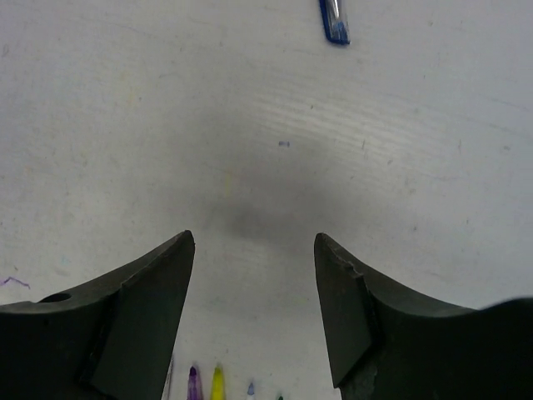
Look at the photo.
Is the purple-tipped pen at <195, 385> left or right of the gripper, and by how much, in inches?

Left 1.7 inches

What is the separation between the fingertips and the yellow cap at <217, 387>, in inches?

About 5.5 inches

